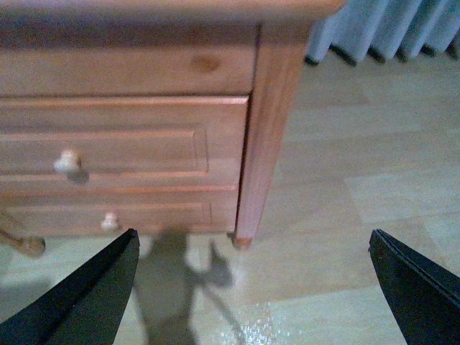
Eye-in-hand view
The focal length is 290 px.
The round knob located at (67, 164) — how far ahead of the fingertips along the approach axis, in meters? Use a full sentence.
The fingertips would draw level with the round knob located at (67, 164) after a forward move of 0.184 meters.
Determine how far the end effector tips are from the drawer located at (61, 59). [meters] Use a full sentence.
The straight-line distance between the gripper tips and the drawer located at (61, 59) is 0.197 meters.
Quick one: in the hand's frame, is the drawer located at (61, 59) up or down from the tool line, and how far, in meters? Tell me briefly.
It's 0.040 meters up.
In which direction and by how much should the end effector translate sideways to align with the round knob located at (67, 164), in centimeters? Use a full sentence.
Lining my fingers up with the round knob located at (67, 164) takes a sideways move of 17.7 centimeters to the left.
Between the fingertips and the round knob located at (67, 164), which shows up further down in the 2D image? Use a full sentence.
In the 2D image, the fingertips appear further down.
